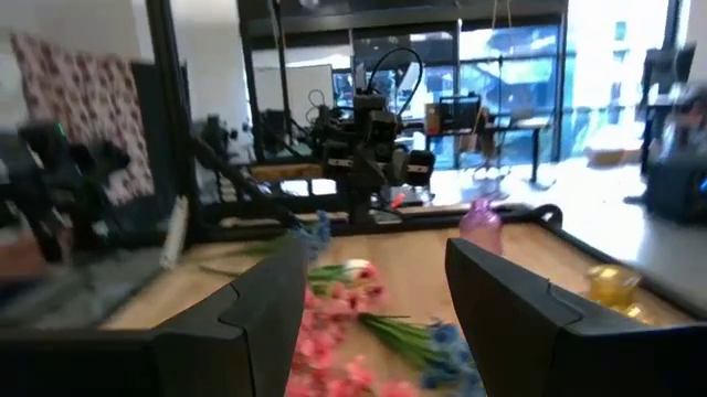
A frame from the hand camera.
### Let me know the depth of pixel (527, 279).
0.08 m

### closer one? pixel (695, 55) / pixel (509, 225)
Pixel (509, 225)

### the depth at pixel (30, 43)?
2.51 m

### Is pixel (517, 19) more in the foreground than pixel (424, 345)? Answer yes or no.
No

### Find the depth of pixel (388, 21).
4.36 m

